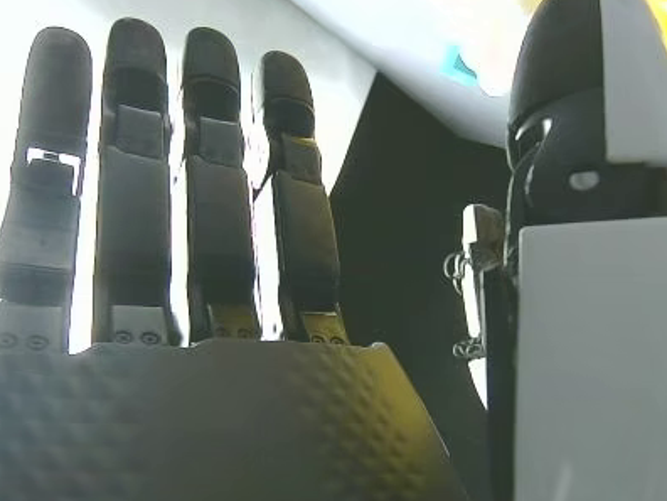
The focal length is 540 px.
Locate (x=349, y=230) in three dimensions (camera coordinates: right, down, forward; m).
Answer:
(0.022, -0.026, 0.741)

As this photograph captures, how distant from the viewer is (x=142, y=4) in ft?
1.445

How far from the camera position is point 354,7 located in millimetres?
518

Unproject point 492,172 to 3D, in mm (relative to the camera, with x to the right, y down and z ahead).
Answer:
(258, -124, 887)

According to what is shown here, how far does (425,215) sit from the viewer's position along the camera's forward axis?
851 mm

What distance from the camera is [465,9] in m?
0.305

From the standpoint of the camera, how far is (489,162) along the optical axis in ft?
2.895

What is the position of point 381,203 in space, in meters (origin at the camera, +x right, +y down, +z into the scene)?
(0.068, -0.065, 0.774)

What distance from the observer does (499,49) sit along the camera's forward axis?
0.358 metres

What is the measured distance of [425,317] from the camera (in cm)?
91.2

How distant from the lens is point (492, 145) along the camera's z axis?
0.872m

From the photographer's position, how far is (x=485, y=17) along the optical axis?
1.040 feet
